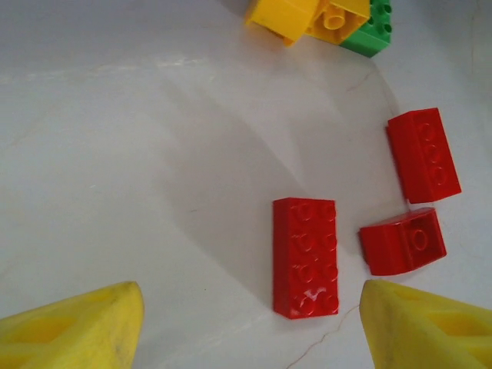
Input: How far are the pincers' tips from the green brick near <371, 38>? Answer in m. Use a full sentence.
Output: The separation between the fingertips and the green brick near <371, 38> measures 0.199 m.
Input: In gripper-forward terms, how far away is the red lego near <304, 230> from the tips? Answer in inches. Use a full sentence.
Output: Counting only the direction the gripper points, the red lego near <304, 230> is ahead of the jaw tips by 2.6 in.
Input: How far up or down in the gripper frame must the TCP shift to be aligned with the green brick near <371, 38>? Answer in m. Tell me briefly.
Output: Shift 0.073 m up.
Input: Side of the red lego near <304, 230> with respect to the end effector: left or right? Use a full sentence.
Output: The lateral correction needed for the red lego near <304, 230> is to the right.
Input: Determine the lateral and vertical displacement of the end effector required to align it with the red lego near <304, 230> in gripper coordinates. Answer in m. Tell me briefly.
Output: Move 0.029 m right and 0.021 m down.
